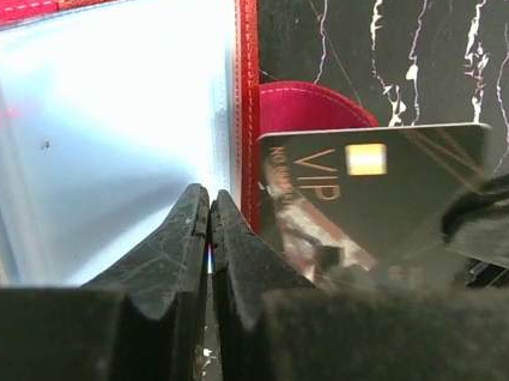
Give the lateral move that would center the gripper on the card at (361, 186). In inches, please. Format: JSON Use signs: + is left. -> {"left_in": -1.6}
